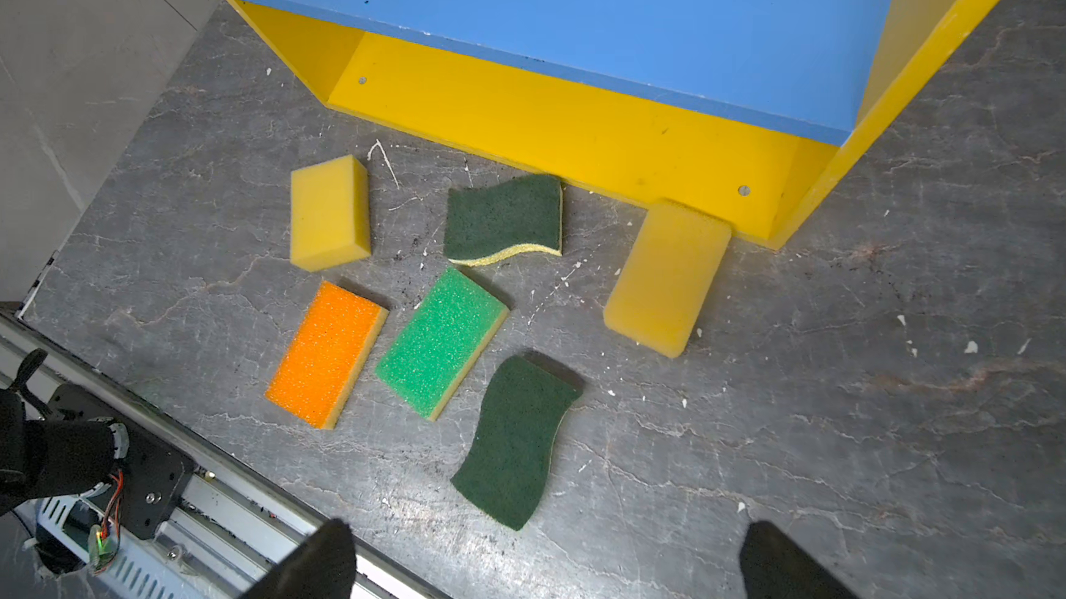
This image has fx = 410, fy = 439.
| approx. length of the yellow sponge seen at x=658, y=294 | 11.5 cm |
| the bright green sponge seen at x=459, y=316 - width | 6.9 cm |
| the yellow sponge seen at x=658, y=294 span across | 6.8 cm |
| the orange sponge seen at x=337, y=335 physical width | 7.1 cm |
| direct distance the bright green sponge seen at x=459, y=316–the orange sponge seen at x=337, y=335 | 11.9 cm |
